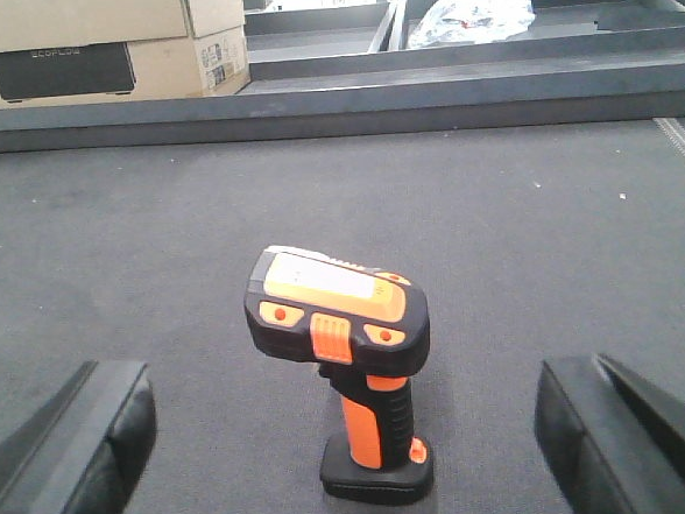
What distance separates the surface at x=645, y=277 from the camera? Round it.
I'd estimate 55 cm.
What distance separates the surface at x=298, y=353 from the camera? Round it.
I'd estimate 31 cm.
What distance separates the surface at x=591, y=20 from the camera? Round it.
I'd estimate 144 cm.
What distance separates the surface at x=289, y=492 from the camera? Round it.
I'd estimate 42 cm.
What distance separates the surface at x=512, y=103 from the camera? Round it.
I'd estimate 83 cm.
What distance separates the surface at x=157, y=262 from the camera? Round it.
I'd estimate 67 cm.
